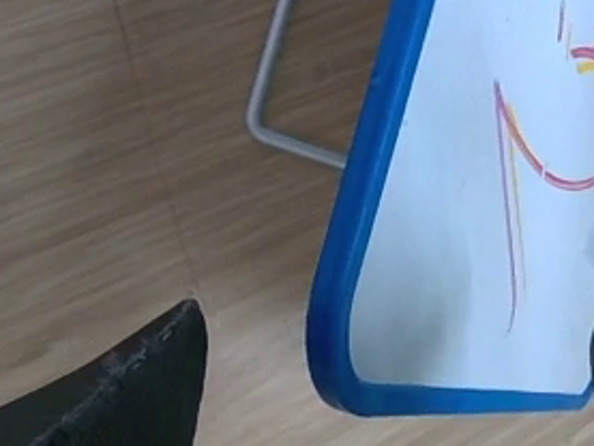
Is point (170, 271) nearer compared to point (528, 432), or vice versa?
point (170, 271)

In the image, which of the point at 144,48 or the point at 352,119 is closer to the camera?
the point at 144,48

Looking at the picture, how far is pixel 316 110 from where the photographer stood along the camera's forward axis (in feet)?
0.95

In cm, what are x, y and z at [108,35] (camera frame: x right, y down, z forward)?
(-5.7, -5.7, 26.9)

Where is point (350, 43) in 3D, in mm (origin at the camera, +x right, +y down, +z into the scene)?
(19, -62, 293)

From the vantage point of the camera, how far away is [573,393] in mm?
273

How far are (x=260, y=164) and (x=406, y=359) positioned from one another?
14.1cm

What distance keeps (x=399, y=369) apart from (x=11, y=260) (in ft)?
0.49

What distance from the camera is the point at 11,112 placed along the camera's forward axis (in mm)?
261

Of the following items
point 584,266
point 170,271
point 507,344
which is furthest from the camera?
point 170,271

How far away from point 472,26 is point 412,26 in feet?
0.07

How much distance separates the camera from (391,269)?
14.2 cm

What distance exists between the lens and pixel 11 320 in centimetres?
26.2

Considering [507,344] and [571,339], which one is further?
[571,339]

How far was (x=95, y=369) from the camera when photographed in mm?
118

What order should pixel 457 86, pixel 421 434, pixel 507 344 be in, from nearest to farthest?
pixel 457 86, pixel 507 344, pixel 421 434

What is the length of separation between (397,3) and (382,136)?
22mm

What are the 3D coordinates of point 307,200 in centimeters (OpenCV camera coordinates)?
(0.4, -0.8, 29.0)

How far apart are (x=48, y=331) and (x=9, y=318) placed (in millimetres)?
11

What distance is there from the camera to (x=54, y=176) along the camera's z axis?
0.870 feet

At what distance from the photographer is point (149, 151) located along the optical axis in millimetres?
273

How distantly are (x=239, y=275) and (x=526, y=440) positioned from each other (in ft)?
0.43

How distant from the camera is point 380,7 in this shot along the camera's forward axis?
0.30 meters
